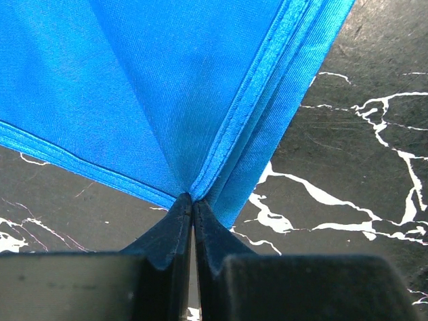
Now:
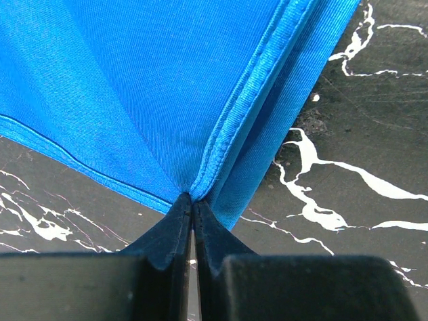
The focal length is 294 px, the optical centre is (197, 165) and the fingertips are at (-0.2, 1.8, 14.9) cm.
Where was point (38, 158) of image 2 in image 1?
[3, 164]
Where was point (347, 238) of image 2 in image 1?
[292, 239]
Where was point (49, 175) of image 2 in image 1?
[12, 182]
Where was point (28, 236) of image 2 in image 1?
out of view
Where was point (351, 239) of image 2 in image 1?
[295, 240]
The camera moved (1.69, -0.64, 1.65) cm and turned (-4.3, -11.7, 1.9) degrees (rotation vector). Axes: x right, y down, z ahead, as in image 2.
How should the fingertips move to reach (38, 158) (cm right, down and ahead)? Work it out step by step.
In image 1: (3, 164)
Lens distortion: small
Without the rotation = (3, 164) rotated by (4.3, 11.7, -1.9) degrees = (79, 148)
Shift in x = 79 − 38 = 41 px
Pixels from centre = 79 − 197 = -118 px
Depth = (focal length × move right − pixels from centre × move ahead) / shift = (294 × 1.69 − (-118) × 1.65) / 41 = (496.86 − (-194.7)) / 41 = 691.56 / 41 = 16.9 cm
Right of the camera = (x − centre x) × depth / focal length = (38 − 197) × 16.9 / 294 = -9.1 cm
Down from the camera = (y − centre y) × depth / focal length = (158 − 165) × 16.9 / 294 = -0.4 cm
From the fingertips = (right, down, depth) − fingertips = (-9.1, -0.4, 16.9) − (-0.2, 1.8, 14.9) = (-8.9, -2.2, 2.0) cm
If I closed now, would that point be between the fingertips? no
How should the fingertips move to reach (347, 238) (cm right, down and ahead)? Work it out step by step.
In image 1: (292, 239)
Lens distortion: small
Without the rotation = (292, 239) rotated by (4.3, 11.7, -1.9) degrees = (364, 217)
Shift in y = 217 − 238 = -21 px
Pixels from centre = 217 − 165 = 52 px
Depth = (focal length × move down − pixels from centre × move ahead) / shift = (294 × (-0.64) − 52 × 1.65) / (-21) = (-188.16 − 85.8) / (-21) = -273.96 / (-21) = 13.0 cm
Right of the camera = (x − centre x) × depth / focal length = (347 − 197) × 13.0 / 294 = 6.6 cm
Down from the camera = (y − centre y) × depth / focal length = (238 − 165) × 13.0 / 294 = 3.2 cm
From the fingertips = (right, down, depth) − fingertips = (6.6, 3.2, 13.0) − (-0.2, 1.8, 14.9) = (6.8, 1.4, -1.9) cm
If I closed now, would that point be between the fingertips? no
